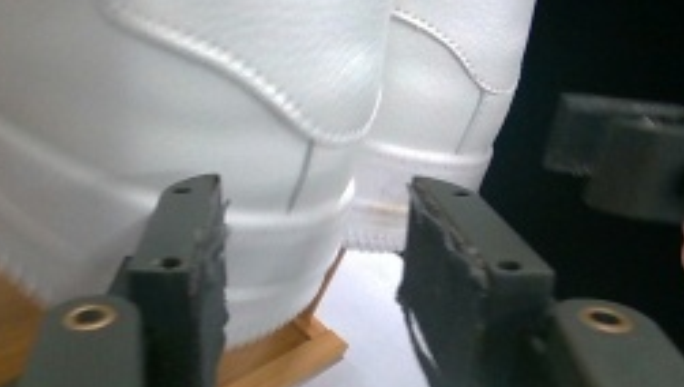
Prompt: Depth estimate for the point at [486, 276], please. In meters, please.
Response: Close to 0.082 m.

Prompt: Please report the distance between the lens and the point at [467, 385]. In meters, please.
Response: The depth is 0.085 m.

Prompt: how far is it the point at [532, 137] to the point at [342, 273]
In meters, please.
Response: 0.819 m

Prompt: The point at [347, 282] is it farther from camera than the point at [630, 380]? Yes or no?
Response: yes

